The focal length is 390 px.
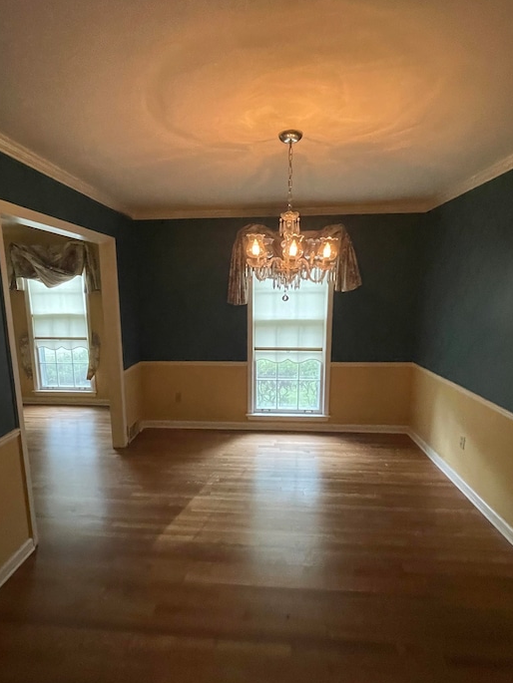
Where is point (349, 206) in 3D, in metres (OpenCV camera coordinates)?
(1.00, -1.46, 4.41)

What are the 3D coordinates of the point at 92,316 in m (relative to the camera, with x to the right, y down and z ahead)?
(-2.45, -0.36, 5.65)

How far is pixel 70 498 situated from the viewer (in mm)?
3125

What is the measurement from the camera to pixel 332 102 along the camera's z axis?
1.96 m

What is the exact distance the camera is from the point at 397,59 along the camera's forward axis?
161 cm

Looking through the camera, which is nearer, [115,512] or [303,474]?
[115,512]

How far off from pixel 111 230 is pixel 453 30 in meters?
3.21

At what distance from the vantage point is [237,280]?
14.4 feet

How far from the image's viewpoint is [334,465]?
3.81m

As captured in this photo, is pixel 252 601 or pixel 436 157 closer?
pixel 252 601

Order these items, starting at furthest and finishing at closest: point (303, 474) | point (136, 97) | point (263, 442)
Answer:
1. point (263, 442)
2. point (303, 474)
3. point (136, 97)

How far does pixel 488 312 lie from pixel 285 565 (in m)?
2.37

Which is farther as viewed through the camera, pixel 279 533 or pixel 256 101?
pixel 279 533

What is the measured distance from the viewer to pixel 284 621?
196 centimetres

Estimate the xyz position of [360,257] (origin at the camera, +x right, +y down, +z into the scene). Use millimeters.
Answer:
(1159, -930, 4514)

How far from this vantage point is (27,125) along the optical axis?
2.05 m

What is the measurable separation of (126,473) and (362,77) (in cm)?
343

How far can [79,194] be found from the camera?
3.18 m

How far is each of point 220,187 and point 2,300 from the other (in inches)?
80.8

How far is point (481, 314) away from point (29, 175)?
341 cm

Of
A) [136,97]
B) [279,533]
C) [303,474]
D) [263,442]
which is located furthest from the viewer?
[263,442]

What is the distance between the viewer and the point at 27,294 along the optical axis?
5628 mm

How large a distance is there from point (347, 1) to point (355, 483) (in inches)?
127
